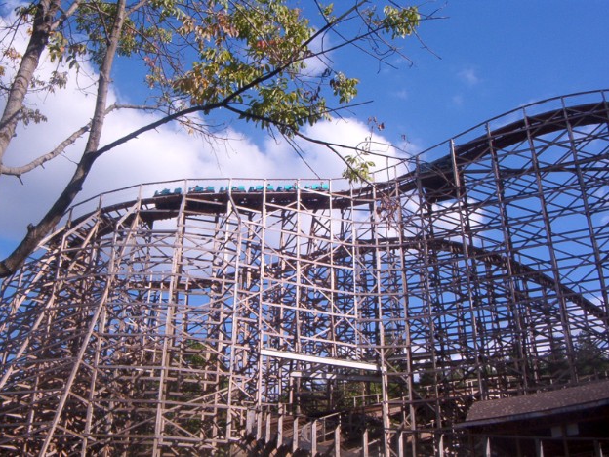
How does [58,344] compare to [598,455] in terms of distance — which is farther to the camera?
[58,344]

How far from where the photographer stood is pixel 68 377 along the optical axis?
16586 mm

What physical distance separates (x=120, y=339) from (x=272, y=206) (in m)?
6.04

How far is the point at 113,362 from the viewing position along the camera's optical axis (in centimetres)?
1873

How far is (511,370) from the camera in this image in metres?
17.0

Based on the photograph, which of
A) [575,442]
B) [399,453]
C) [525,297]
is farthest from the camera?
[525,297]

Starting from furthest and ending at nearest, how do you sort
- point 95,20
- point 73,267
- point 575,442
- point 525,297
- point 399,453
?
1. point 73,267
2. point 525,297
3. point 399,453
4. point 575,442
5. point 95,20

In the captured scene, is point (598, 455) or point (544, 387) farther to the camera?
point (544, 387)

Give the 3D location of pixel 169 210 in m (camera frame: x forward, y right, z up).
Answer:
(20.97, -4.29, 0.57)

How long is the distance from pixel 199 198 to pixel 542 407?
13991 mm

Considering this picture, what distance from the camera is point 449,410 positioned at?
18.6 meters

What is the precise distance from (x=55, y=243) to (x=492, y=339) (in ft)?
49.4

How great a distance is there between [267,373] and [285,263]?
3.53 m

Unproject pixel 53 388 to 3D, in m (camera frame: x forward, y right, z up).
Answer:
(18.89, -7.20, -4.57)

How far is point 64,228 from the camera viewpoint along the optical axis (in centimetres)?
2273

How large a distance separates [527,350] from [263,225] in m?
8.46

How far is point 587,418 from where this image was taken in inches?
391

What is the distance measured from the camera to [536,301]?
1670cm

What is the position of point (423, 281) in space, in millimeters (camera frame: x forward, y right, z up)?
(19915, 3568, -1601)

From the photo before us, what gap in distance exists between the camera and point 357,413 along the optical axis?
19.4m

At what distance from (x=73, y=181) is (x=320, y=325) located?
1552cm

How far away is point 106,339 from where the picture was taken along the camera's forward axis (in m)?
18.8
